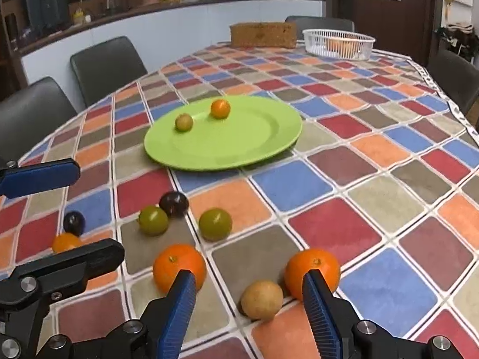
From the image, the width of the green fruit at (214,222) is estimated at 28 mm.
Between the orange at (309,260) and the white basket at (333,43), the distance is 822 mm.
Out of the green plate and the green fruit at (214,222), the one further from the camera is the green plate.
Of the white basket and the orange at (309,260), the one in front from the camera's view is the orange.
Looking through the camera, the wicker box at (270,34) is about 879 mm away.
